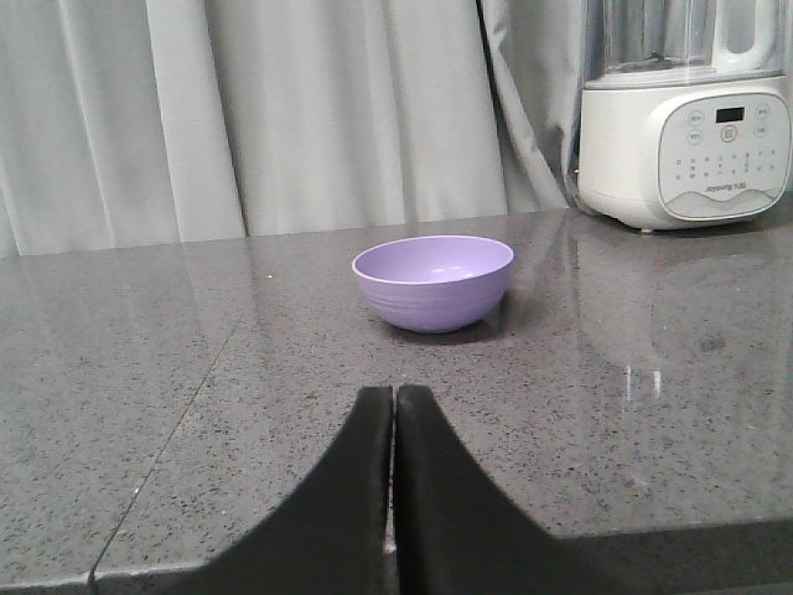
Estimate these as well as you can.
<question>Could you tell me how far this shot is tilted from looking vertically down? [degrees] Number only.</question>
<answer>70</answer>
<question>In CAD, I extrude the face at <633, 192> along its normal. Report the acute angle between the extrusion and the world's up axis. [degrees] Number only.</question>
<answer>85</answer>
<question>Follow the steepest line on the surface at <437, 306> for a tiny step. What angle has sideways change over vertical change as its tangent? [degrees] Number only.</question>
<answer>23</answer>
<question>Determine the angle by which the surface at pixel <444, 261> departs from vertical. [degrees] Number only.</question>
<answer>13</answer>
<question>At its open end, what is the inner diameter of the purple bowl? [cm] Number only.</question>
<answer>12.5</answer>
